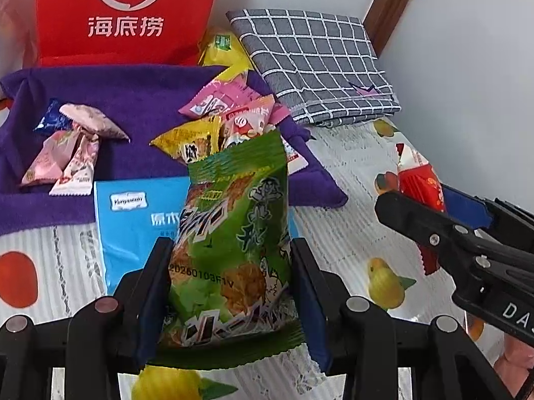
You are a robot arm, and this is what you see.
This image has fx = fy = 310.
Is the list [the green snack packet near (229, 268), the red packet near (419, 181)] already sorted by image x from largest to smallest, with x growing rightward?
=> no
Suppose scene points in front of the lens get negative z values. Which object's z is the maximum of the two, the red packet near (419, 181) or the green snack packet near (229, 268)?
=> the green snack packet
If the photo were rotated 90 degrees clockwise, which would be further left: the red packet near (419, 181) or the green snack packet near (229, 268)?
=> the green snack packet
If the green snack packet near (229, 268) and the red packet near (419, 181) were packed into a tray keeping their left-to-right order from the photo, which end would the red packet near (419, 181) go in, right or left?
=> right
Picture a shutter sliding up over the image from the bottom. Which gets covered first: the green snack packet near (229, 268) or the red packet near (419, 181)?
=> the green snack packet
